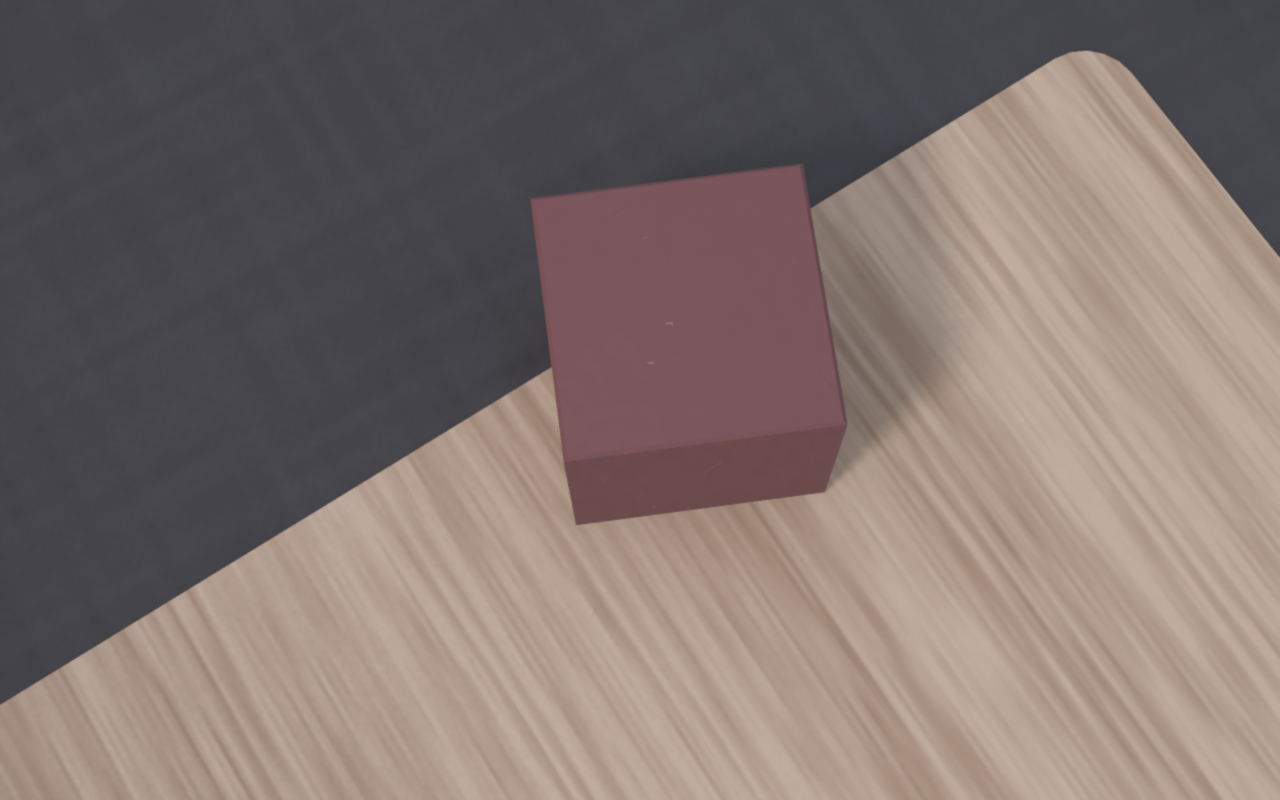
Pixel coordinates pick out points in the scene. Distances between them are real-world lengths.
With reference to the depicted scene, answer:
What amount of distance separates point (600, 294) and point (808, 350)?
0.03 m

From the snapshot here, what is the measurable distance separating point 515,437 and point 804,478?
0.161ft

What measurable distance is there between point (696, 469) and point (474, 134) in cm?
8.1

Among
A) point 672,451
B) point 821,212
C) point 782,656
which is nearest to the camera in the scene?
point 672,451

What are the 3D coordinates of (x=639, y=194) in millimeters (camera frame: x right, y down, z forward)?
(0, -30, 278)

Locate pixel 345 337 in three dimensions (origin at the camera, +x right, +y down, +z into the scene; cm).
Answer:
(-4.9, -1.0, 31.5)

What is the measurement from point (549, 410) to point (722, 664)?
51mm

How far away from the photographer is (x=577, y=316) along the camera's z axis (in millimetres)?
272

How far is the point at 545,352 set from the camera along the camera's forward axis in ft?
1.03

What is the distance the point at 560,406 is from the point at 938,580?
0.07 meters

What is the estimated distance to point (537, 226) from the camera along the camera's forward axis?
27.7cm

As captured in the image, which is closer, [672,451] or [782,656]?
[672,451]

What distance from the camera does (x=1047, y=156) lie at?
0.32 m

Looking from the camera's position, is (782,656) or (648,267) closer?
(648,267)

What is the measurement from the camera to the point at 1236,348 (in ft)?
1.03

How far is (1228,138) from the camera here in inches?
12.76

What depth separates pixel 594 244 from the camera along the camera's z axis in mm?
275

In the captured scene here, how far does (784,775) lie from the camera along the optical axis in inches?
11.54

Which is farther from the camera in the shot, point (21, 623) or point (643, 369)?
point (21, 623)

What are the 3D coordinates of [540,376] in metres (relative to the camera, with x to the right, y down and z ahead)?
(-0.017, -0.004, 0.313)

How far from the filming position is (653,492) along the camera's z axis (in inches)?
11.43

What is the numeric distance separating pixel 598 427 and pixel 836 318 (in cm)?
6.4

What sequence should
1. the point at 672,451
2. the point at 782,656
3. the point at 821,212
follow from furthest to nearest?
the point at 821,212 > the point at 782,656 > the point at 672,451
